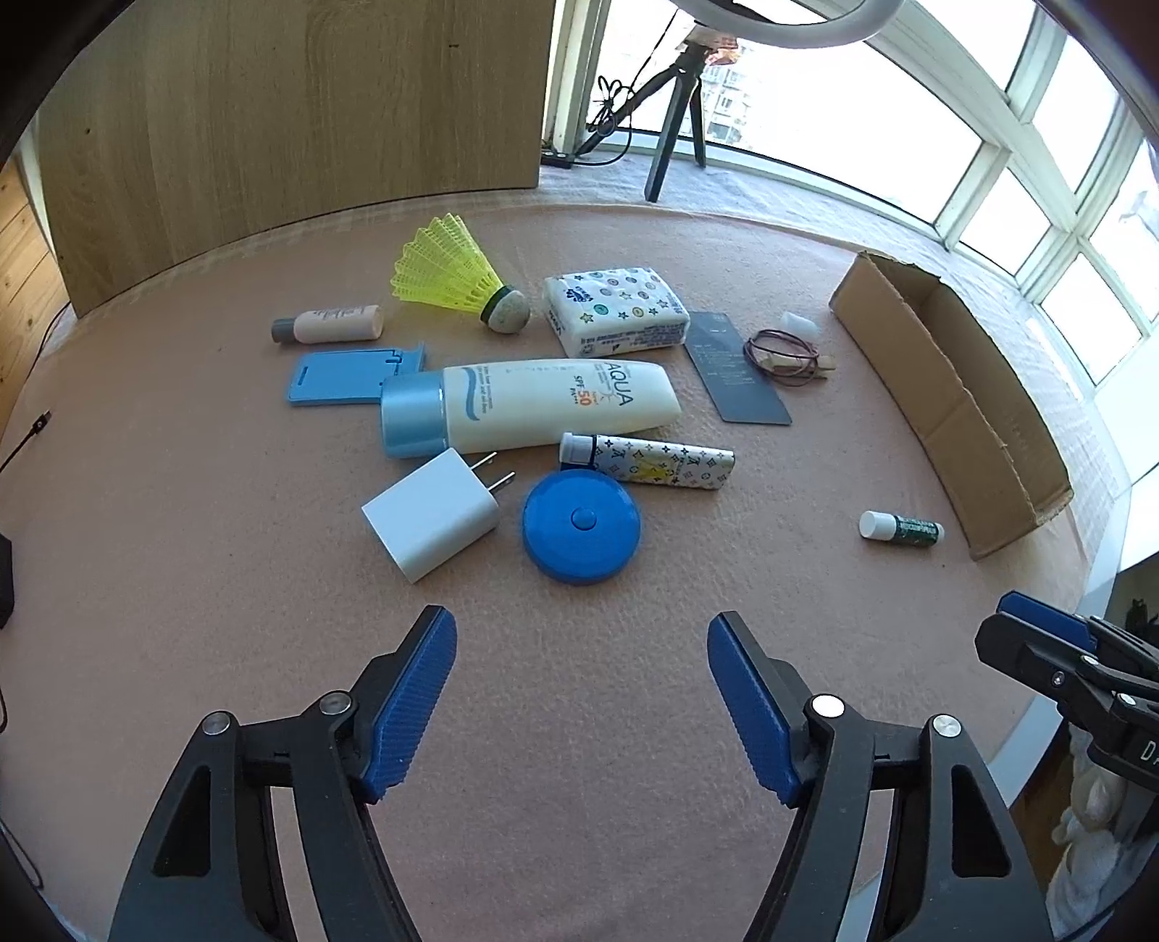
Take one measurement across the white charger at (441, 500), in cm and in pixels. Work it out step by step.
True size ~ 3.7 cm
Opposite edges: (419, 467), (471, 543)
Size in the image = sqrt((471 - 419)**2 + (543 - 467)**2) = 92 px
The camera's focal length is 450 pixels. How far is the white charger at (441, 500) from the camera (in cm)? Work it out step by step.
Distance from the camera = focal length * true size / size in the image = 450 * 3.7 / 92 = 18.1 cm
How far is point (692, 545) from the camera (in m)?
0.201
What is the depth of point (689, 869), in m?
0.131
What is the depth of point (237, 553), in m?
0.163
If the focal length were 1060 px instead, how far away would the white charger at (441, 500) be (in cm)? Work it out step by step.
Distance from the camera = focal length * true size / size in the image = 1060 * 3.7 / 92 = 42.6 cm
